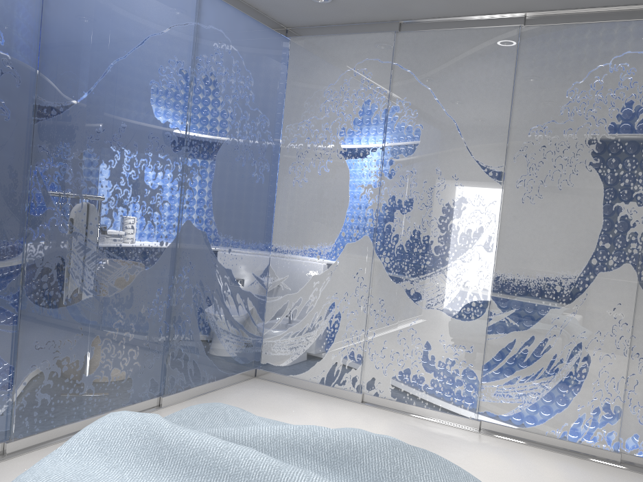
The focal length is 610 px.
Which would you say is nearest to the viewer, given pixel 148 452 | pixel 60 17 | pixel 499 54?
pixel 148 452

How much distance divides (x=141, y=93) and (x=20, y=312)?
1381 mm

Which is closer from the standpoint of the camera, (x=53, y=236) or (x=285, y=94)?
(x=53, y=236)

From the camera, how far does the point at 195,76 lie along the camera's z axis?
12.8ft

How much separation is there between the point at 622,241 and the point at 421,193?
1.31 m

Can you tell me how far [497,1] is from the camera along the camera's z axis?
3.75 m

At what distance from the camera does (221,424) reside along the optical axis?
92.7 inches

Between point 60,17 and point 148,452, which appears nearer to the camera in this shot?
point 148,452

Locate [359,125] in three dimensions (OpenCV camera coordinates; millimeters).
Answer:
(275, -844, 4432)

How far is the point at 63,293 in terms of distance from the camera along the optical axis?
10.5ft

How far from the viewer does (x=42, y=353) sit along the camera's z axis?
3.13 m

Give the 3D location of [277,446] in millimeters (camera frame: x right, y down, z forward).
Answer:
(-150, 703, 2082)

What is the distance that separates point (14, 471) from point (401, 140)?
9.99ft

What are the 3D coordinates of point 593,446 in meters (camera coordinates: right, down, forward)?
(1.68, 1.27, 3.71)

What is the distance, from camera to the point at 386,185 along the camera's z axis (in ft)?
14.3

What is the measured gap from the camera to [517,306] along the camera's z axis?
393cm

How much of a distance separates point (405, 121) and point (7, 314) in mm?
2764

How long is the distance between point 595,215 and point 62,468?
10.5 ft

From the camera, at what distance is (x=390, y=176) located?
14.2 feet

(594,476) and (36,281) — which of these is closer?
(36,281)

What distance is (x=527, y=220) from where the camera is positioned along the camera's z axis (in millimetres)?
3910

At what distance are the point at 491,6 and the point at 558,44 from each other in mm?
487

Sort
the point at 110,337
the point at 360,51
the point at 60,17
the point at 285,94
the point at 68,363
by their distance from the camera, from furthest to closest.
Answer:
the point at 285,94 → the point at 360,51 → the point at 110,337 → the point at 68,363 → the point at 60,17
